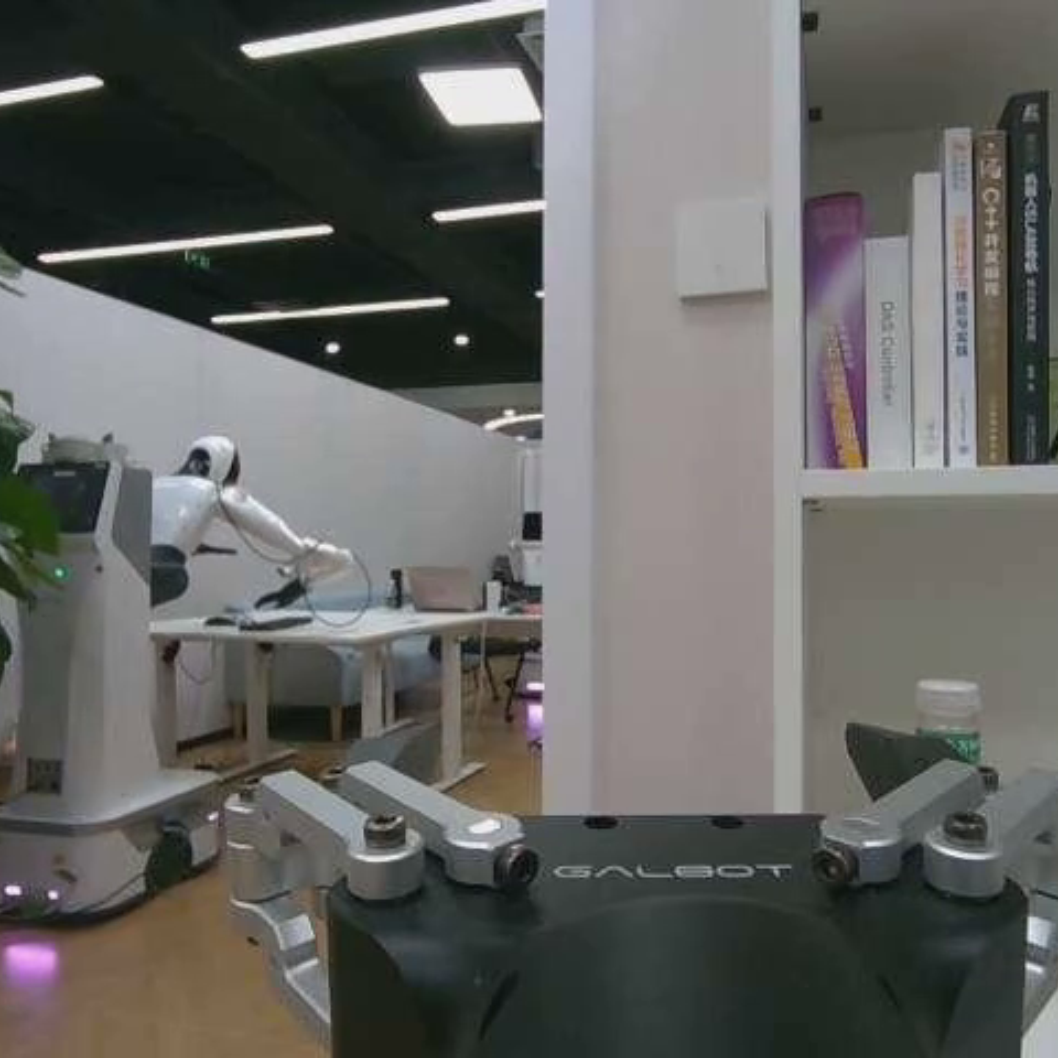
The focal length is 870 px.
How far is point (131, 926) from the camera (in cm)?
232.5
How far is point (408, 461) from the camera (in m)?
5.77
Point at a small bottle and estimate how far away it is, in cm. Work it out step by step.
Pixel: (946, 704)
Edge pixels: (918, 721), (977, 721)
Size in the image = 977 - 918 = 59 px
Actual size ~ 3.8 cm
Distance = focal length * actual size / size in the image = 870 * 3.8 / 59 = 56.0 cm
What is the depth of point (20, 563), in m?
1.96
